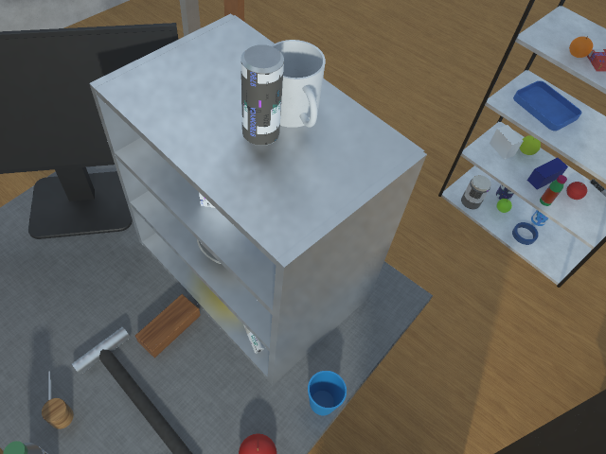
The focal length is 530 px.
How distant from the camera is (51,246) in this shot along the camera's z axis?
1.128m

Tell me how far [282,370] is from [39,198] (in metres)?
0.679

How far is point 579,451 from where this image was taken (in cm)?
89.5

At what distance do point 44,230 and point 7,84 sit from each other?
353 mm

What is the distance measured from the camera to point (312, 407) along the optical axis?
0.949m

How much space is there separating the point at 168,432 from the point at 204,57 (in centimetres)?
63.3

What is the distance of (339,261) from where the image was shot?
2.597 feet

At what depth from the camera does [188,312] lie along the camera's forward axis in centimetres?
103.2

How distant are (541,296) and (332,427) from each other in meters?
0.986

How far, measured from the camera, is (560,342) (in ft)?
6.647

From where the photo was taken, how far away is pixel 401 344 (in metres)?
1.968

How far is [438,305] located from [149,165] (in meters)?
1.470

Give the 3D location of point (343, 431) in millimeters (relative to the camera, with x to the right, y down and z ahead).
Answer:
(132, 678, 1775)

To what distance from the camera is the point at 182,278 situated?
1.095 m

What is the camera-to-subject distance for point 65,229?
3.751 ft

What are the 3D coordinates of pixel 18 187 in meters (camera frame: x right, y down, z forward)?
(-1.211, -0.167, 2.227)

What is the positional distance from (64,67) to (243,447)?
706 mm

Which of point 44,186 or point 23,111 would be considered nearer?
point 23,111

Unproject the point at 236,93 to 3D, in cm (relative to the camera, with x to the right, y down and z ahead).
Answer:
(-10.1, -20.3, 80.5)
